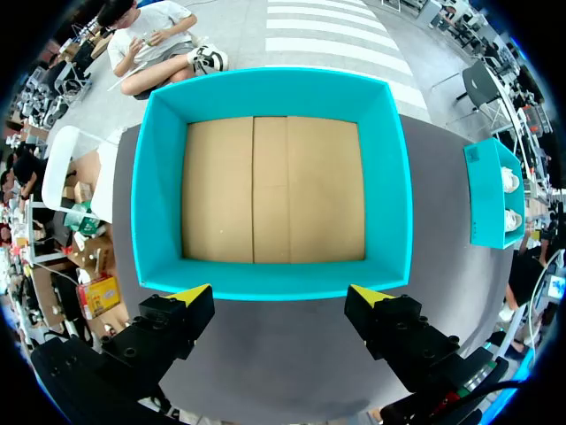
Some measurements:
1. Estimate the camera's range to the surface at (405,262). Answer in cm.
approximately 20.2 cm
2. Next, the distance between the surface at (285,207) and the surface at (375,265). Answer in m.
approximately 0.190 m
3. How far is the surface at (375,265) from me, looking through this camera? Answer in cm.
approximately 28.5 cm
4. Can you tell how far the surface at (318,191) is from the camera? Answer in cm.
approximately 33.4 cm
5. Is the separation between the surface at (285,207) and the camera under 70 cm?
yes
